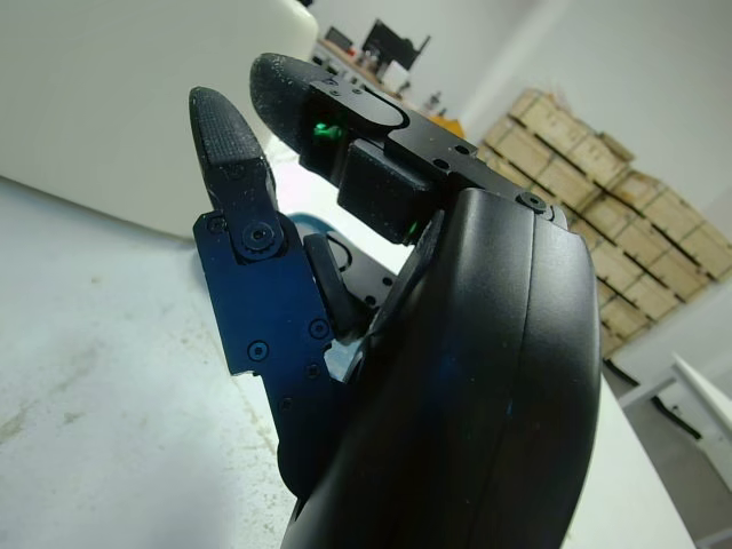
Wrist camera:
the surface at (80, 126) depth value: 20.0 centimeters
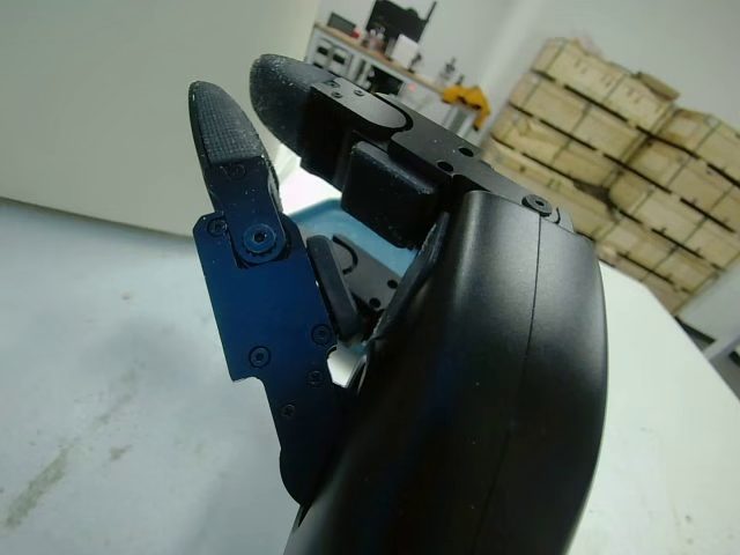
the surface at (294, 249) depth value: 7.4 centimeters
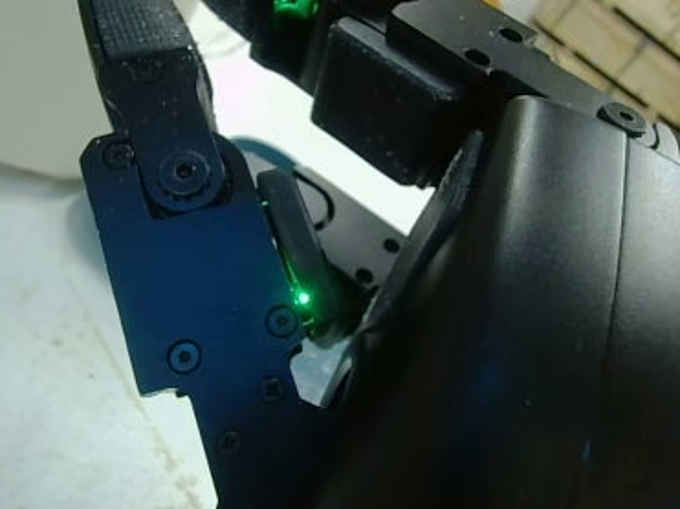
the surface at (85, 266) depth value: 23.2 centimeters
